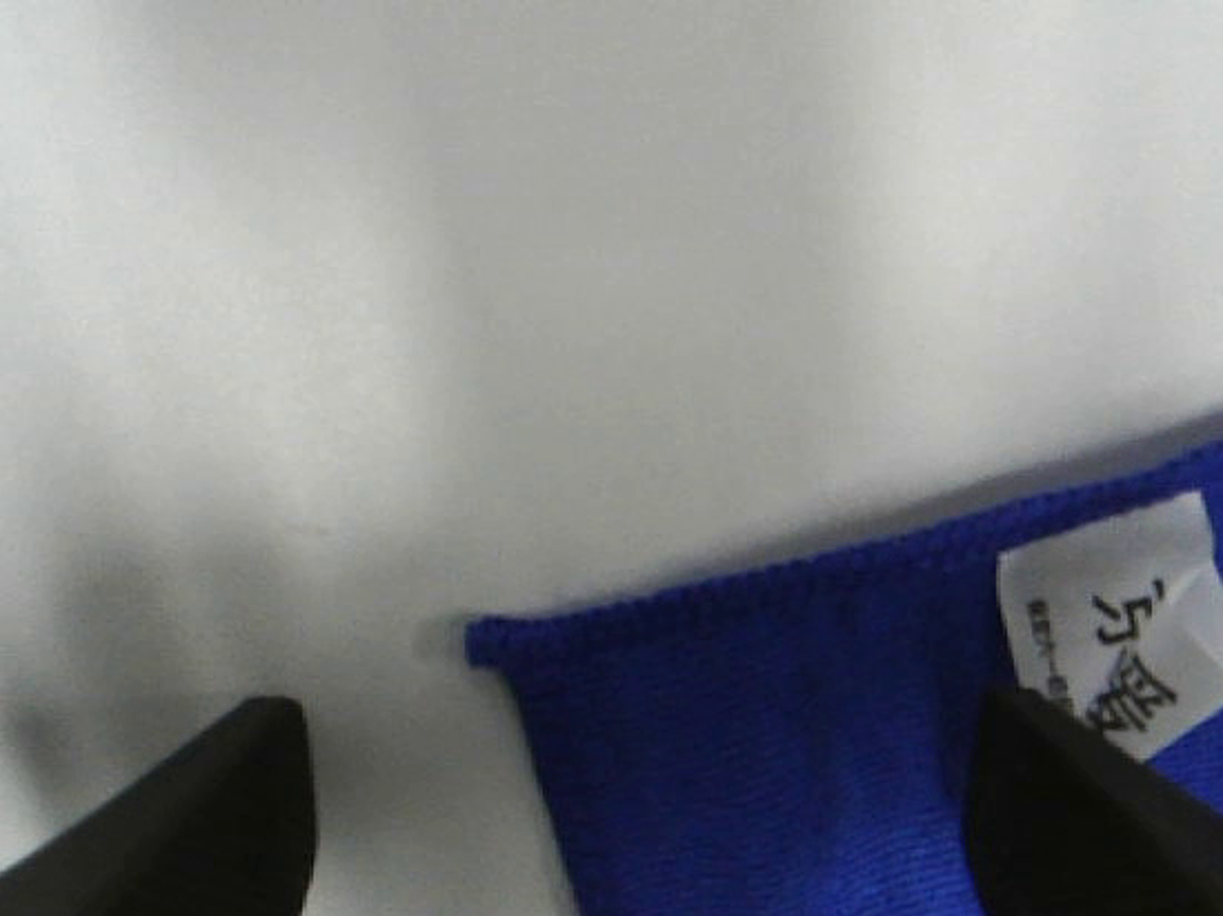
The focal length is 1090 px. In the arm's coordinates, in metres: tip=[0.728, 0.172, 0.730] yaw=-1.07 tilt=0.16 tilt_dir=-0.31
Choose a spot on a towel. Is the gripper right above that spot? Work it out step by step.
Towel: pixel (821, 803)
Going straight down, the gripper lands at: (635, 773)
Error right in the image ≈ 0.021 m
Error up in the image ≈ -0.002 m
Image right, in the arm's axes = (cos(yaw), sin(yaw)) = (cos(-1.07), sin(-1.07)) = (0.480, -0.877)
Image up, in the arm's axes = (-sin(yaw), cos(yaw)) = (0.877, 0.480)
Move = error right × image right + error up × image up = 0.021 × (0.480, -0.877) + (-0.002) × (0.877, 0.480) = (0.008, -0.019) m
New position = tip + move = (0.728, 0.172) + (0.008, -0.019) = (0.736, 0.153) m
Distance to move = √(0.008² + (-0.019)²) = 0.021 m
Lined up (within 0.02 m)? 0.021 ≥ 0.02, so no
